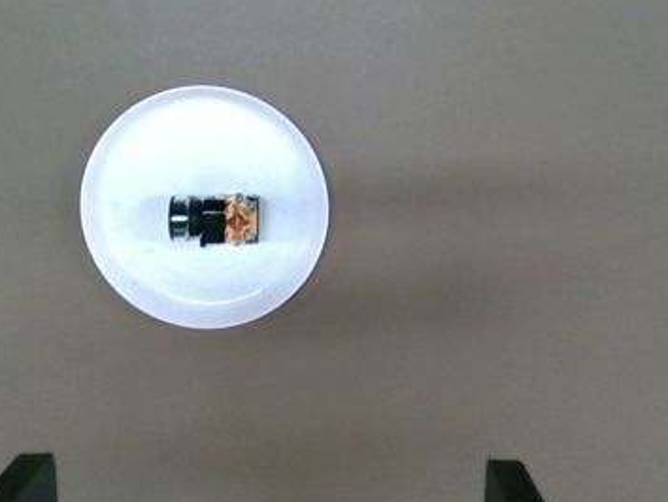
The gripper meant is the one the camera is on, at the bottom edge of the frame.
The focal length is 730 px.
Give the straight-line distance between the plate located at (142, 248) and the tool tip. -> 0.419 meters.
